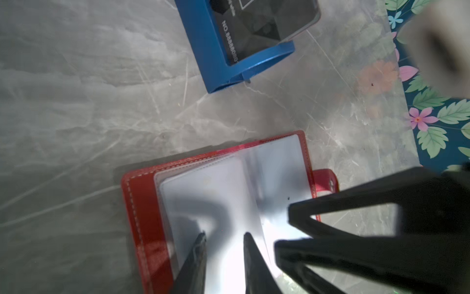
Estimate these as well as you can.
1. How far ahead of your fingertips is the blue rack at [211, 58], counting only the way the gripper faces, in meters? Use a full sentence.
Depth-wise, along the approach, the blue rack at [211, 58] lies in front of the fingers by 0.059 meters.
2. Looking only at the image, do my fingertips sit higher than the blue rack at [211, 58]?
No.
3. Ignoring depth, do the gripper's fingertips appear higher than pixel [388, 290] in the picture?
Yes.
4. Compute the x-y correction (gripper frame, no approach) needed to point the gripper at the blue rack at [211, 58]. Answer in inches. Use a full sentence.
Aligning the claw with the blue rack at [211, 58] in the gripper's own frame takes 0.5 inches left and 3.5 inches up.
